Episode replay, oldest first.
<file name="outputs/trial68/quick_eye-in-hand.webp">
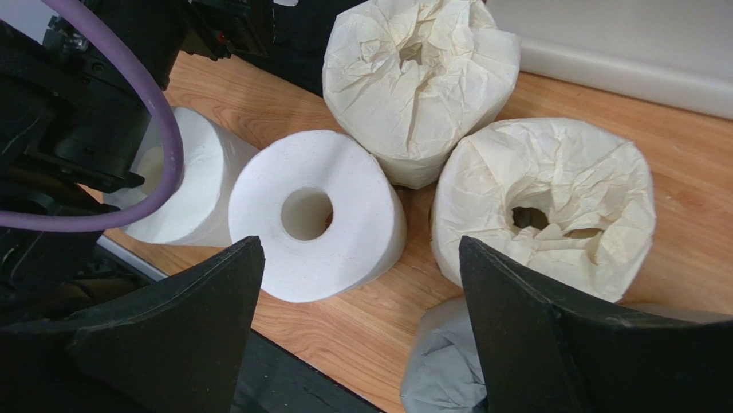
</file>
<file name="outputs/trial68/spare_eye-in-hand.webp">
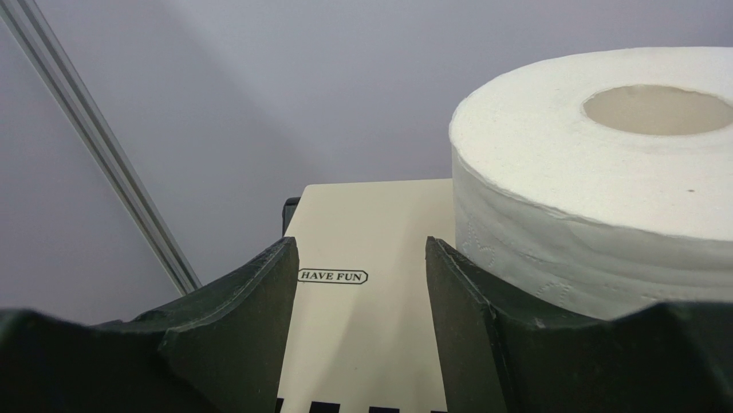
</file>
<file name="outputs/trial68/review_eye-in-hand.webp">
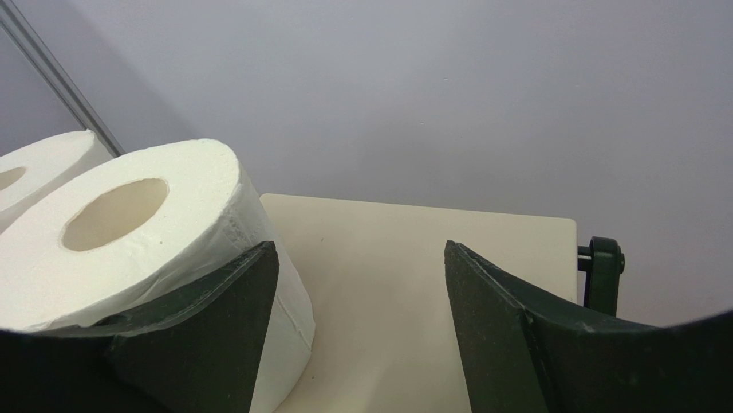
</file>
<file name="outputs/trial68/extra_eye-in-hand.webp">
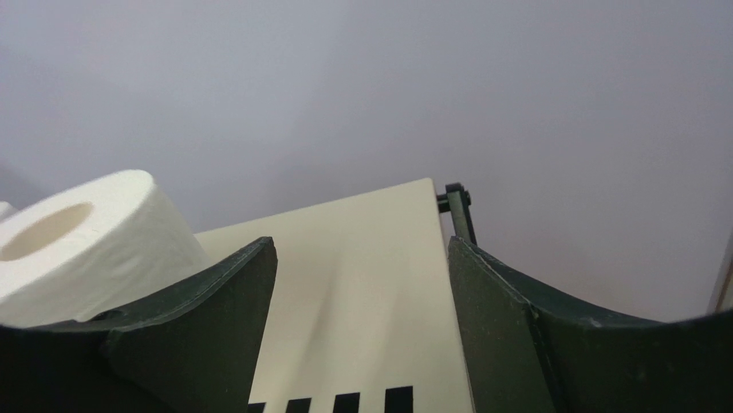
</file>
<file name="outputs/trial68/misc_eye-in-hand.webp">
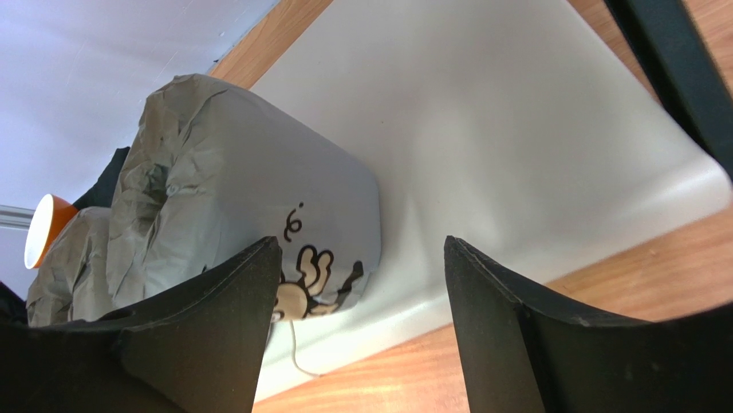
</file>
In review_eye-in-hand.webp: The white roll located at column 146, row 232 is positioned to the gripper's left.
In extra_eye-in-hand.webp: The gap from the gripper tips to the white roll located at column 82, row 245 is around 107mm.
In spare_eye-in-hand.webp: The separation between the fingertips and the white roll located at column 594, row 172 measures 89mm.
